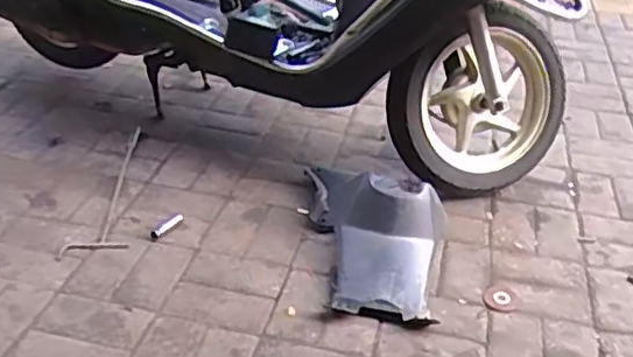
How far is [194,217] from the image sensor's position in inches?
61.78

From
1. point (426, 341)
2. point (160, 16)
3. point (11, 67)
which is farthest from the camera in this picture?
point (11, 67)

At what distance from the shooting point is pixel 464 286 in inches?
56.46

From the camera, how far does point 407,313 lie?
1.327 m

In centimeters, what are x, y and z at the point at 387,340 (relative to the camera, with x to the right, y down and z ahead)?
(13.0, 29.5, 129.0)

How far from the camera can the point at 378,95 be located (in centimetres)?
206.0

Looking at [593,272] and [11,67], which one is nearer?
[593,272]

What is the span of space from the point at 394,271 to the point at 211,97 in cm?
96.1

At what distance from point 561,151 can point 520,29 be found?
429mm

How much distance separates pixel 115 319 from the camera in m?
1.304

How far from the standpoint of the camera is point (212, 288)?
1389mm

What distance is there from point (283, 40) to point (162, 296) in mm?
667

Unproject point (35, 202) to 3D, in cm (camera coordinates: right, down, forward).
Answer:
(-63.8, 5.4, 162.1)

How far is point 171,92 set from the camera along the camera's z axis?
6.936 ft

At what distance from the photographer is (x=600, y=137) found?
2.077 meters

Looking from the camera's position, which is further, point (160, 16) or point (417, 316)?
point (160, 16)

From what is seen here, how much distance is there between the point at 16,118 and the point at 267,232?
81.5cm

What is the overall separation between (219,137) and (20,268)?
67.3 cm

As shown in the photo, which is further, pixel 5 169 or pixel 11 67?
pixel 11 67

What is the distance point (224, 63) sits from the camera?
1.718 meters

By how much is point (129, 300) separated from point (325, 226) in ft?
1.460

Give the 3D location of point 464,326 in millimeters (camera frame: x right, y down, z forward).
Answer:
(282, 281, 1344)

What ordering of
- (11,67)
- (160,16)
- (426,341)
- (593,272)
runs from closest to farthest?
(426,341)
(593,272)
(160,16)
(11,67)
